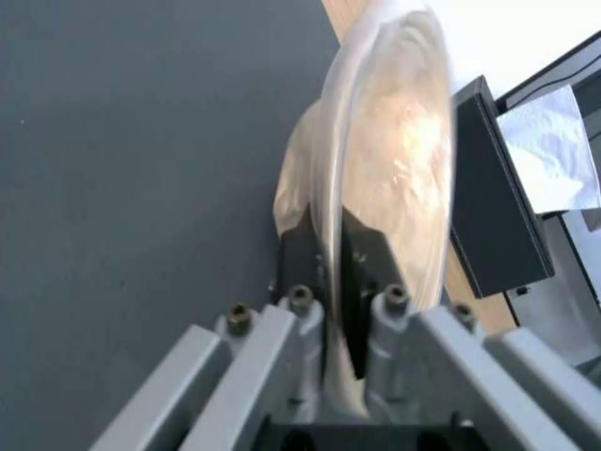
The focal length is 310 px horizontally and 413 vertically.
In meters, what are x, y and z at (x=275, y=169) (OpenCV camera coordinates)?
(-0.016, -0.029, 0.207)

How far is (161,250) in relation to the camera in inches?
5.48

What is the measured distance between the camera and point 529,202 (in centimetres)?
37.3

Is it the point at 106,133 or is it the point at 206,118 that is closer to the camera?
the point at 106,133

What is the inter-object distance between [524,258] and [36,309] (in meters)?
0.451

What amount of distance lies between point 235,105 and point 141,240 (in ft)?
0.306

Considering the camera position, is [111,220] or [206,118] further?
[206,118]

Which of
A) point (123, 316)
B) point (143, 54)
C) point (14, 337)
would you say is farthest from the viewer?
point (143, 54)

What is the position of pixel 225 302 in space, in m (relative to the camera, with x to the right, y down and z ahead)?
(-0.038, 0.029, 0.155)

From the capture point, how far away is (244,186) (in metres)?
0.184

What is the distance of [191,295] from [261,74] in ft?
0.454

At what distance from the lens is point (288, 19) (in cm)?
27.3

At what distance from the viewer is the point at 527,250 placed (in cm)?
36.3

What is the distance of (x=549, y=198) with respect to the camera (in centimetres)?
38.7

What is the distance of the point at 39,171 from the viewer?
0.377 ft

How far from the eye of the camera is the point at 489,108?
0.345 meters

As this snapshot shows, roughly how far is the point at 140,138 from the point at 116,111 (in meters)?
0.013

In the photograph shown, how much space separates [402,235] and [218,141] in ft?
0.405

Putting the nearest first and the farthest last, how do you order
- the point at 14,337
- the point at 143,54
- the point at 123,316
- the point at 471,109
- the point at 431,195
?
the point at 14,337 → the point at 123,316 → the point at 143,54 → the point at 431,195 → the point at 471,109

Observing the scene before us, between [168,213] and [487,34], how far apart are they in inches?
19.69

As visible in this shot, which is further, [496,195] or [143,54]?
[496,195]

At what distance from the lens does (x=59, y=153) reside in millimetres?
121

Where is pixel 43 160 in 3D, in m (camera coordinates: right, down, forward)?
(-0.099, -0.019, 0.117)
